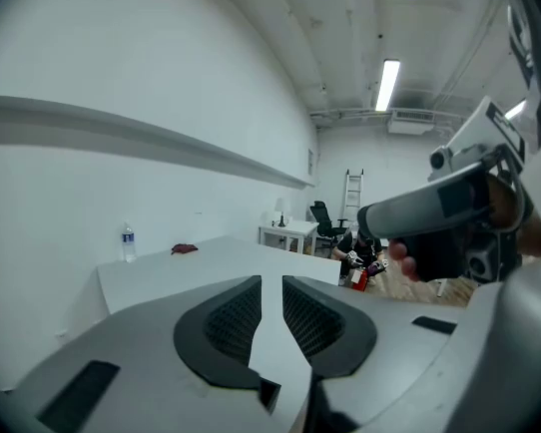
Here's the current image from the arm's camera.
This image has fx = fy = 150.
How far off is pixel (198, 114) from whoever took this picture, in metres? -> 0.72 m
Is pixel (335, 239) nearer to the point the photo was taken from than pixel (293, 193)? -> no
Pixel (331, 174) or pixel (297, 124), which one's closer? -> pixel (297, 124)
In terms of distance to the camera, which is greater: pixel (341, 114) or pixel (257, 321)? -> pixel (341, 114)
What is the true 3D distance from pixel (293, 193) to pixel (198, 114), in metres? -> 2.20 m
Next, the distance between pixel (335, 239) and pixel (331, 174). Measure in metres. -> 1.69 m
